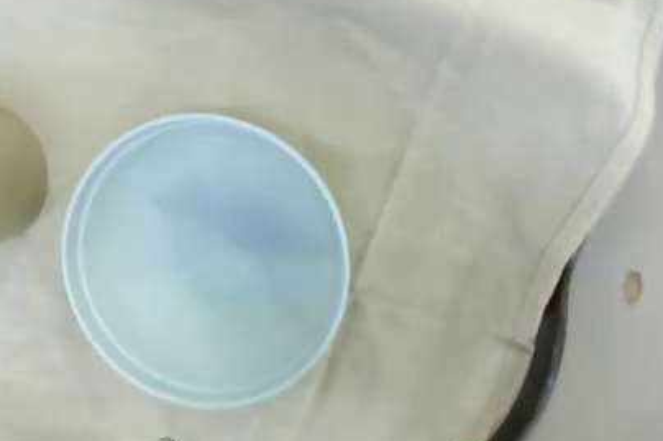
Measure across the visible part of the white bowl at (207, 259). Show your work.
Actual size: about 11.6 cm
Edge pixels: (100, 154), (313, 367)
Size in the image = sqrt((313 - 100)^2 + (367 - 154)^2) = 301 px
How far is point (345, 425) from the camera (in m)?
0.282
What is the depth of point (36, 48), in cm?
25.5
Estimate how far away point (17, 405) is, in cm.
30.5
